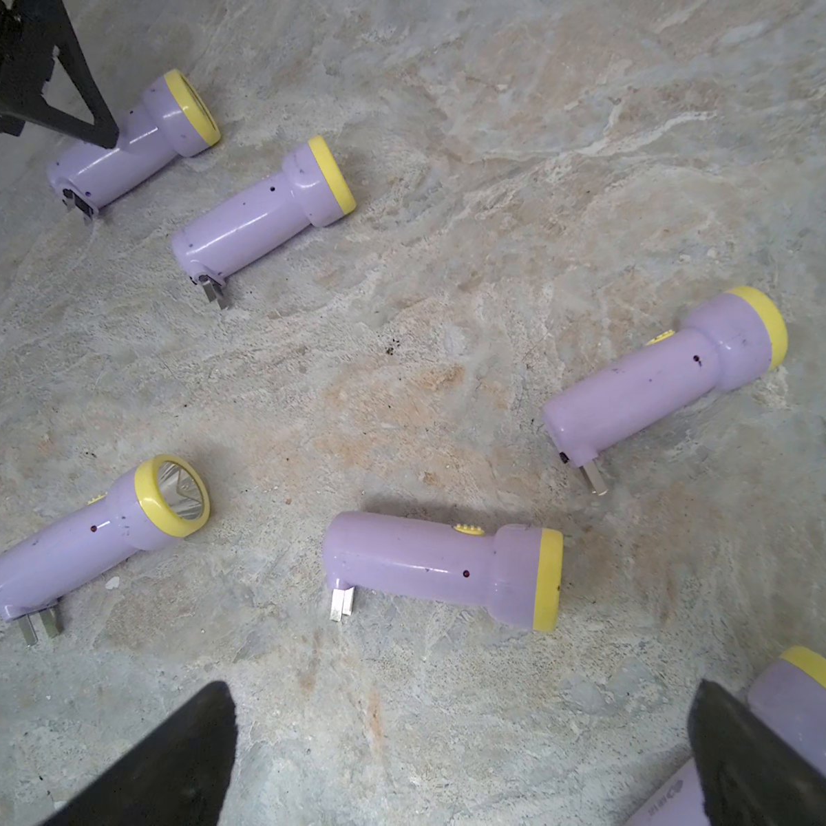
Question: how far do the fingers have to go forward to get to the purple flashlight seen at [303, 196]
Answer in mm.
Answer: 279 millimetres

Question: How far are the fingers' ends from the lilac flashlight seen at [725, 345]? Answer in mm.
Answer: 216 millimetres

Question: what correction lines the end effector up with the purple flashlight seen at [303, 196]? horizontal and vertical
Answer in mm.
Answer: left 104 millimetres; up 85 millimetres

